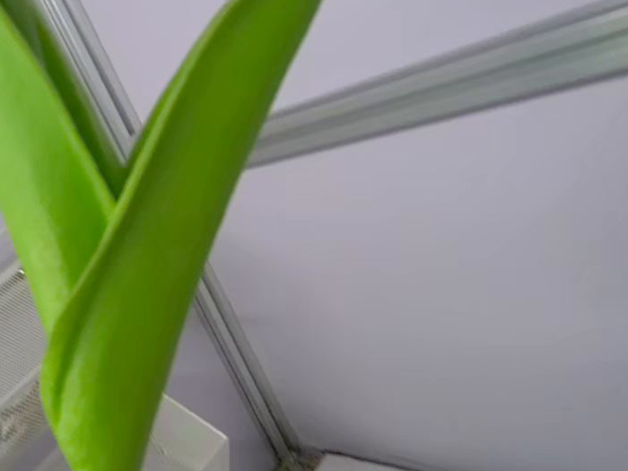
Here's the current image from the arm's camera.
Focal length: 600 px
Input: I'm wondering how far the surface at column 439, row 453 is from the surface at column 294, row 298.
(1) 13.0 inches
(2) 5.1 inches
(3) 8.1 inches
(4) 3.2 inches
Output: (3) 8.1 inches
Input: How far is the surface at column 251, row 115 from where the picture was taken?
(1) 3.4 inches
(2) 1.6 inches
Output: (1) 3.4 inches
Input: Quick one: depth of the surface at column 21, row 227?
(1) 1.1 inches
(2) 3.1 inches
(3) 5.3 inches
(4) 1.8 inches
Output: (2) 3.1 inches
